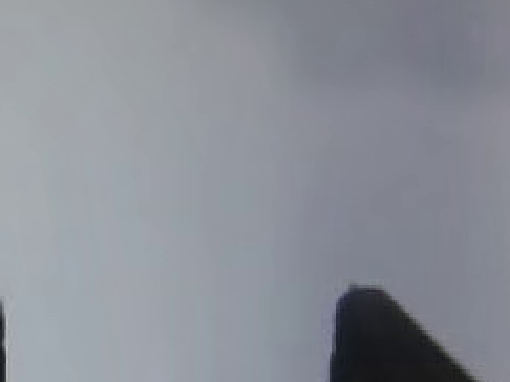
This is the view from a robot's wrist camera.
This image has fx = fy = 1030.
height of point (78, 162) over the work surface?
Approx. 0.0 cm

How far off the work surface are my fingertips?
Approx. 19.2 cm

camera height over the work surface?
Approx. 31.5 cm

